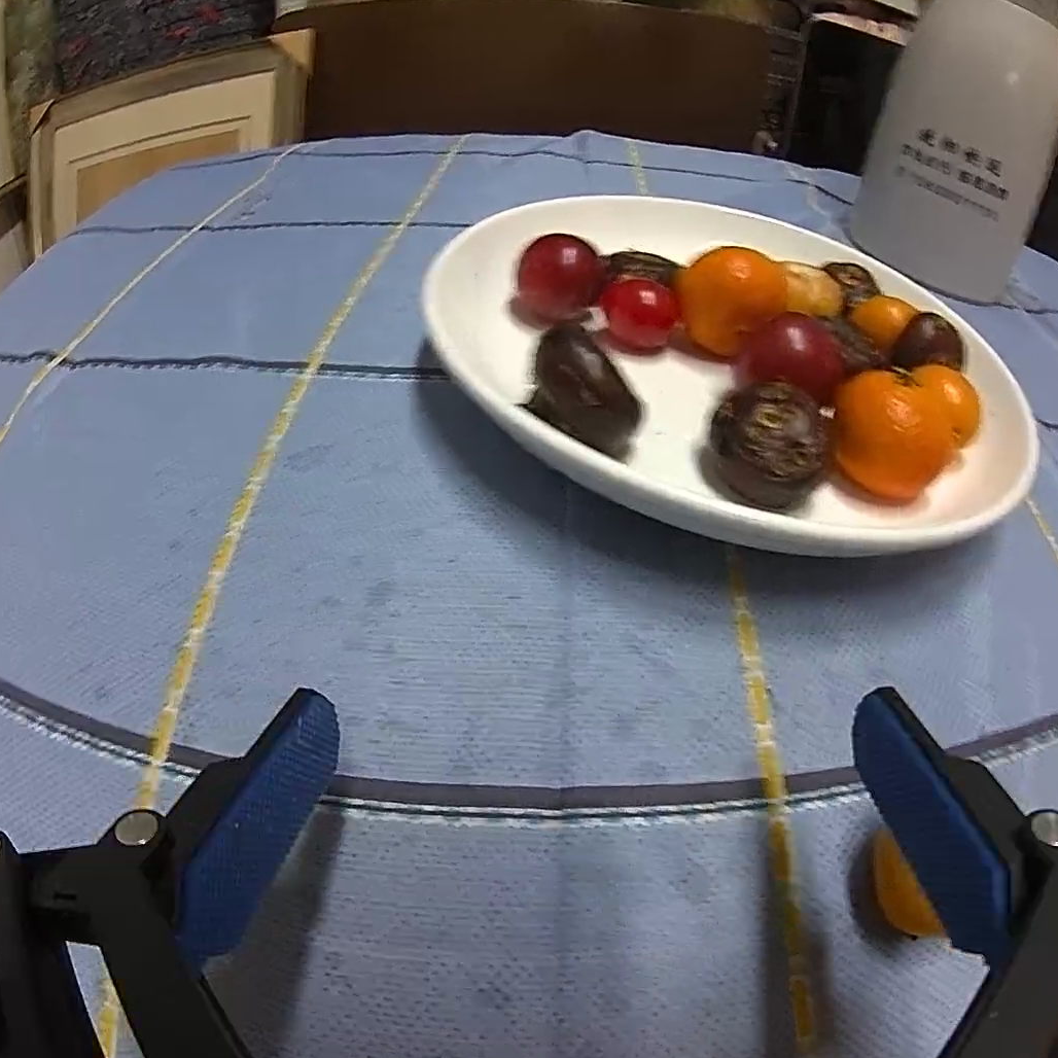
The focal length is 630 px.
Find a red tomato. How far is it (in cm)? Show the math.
Pixel: (640, 309)
Opposite edges: (602, 293), (672, 330)
Apparent size = √((672 − 602)² + (330 − 293)²) = 79 px
Actual size ≈ 3.2 cm
Distance = focal length × actual size / apparent size = 630 × 3.2 / 79 = 25.5 cm
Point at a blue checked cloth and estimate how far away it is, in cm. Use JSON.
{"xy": [520, 955], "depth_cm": 11.1}
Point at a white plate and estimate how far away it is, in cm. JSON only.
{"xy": [674, 430], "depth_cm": 21.9}
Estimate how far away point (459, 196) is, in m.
0.392
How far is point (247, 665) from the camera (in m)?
0.149
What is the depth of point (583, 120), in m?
0.967
